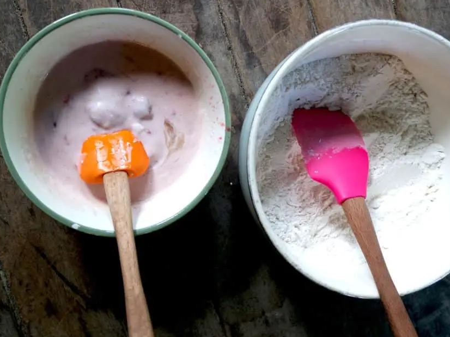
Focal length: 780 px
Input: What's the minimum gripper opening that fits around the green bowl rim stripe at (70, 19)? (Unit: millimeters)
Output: That'd be about 165mm.
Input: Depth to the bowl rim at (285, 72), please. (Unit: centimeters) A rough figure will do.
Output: I'd say 55cm.
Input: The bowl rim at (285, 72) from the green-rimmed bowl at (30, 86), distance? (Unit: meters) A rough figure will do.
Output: Straight line: 0.19m.
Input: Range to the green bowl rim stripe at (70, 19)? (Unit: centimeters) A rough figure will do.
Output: 55cm.
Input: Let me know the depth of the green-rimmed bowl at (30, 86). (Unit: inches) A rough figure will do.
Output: That's 23in.
